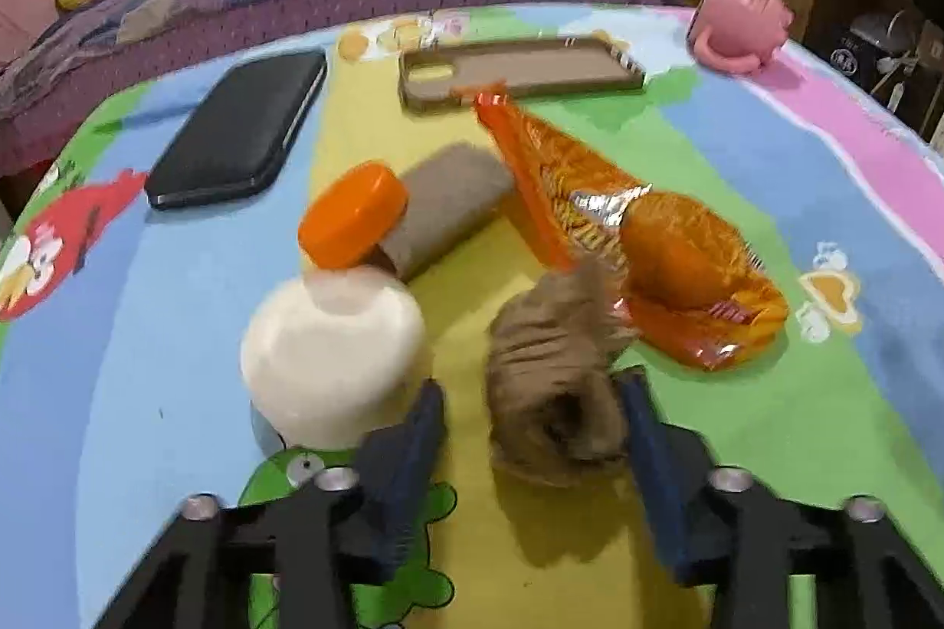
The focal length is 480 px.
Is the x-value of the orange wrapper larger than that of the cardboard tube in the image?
yes
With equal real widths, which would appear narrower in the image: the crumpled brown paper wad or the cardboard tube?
the cardboard tube
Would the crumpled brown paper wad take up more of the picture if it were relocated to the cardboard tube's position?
no
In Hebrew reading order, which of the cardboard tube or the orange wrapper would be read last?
the cardboard tube
